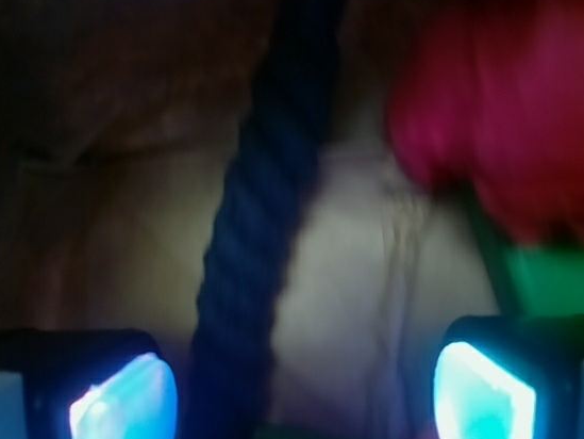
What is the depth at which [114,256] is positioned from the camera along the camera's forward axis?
0.11 m

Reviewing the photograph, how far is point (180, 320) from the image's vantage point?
99mm

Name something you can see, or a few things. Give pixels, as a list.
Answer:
- thick twisted dark navy rope (254, 225)

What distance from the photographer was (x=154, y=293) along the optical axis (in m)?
0.10

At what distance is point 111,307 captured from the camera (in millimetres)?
104

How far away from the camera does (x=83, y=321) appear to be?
0.348 feet

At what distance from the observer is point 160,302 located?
101 mm

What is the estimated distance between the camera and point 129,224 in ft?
0.35
